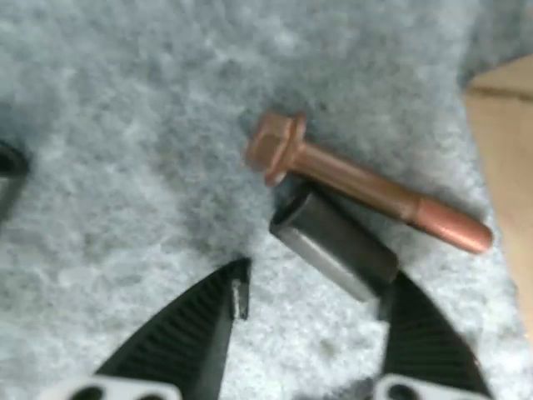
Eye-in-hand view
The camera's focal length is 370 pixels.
the dark sleeve near [333, 242] physical width: 16 millimeters
the dark sleeve near [333, 242] depth value: 95 millimeters
the dark sleeve near [333, 242] size along longest axis: 36 millimeters
the copper bolt near [366, 187] z distance from camera: 92 millimeters
